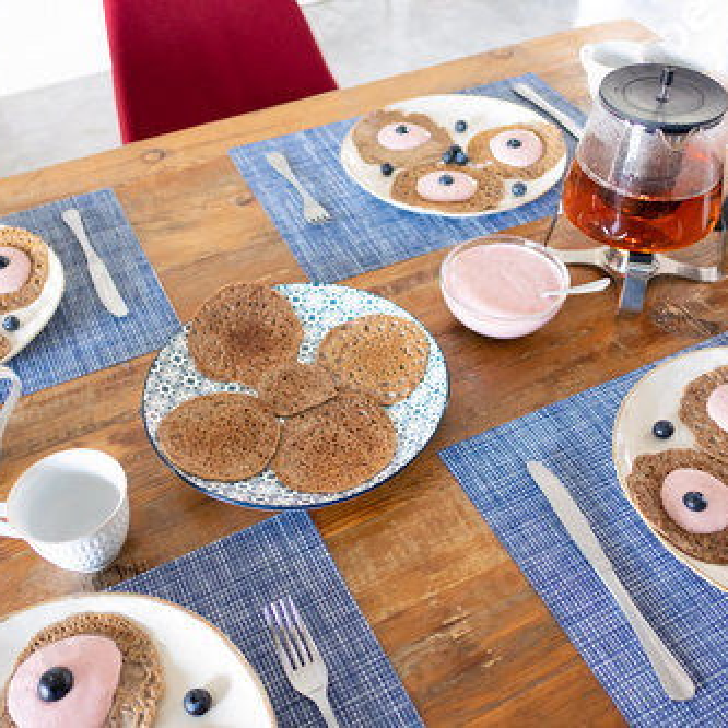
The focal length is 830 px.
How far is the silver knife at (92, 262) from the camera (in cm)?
110.4
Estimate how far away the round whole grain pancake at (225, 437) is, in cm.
88.2
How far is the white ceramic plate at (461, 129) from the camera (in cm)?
134.5
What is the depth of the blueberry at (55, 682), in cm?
66.0
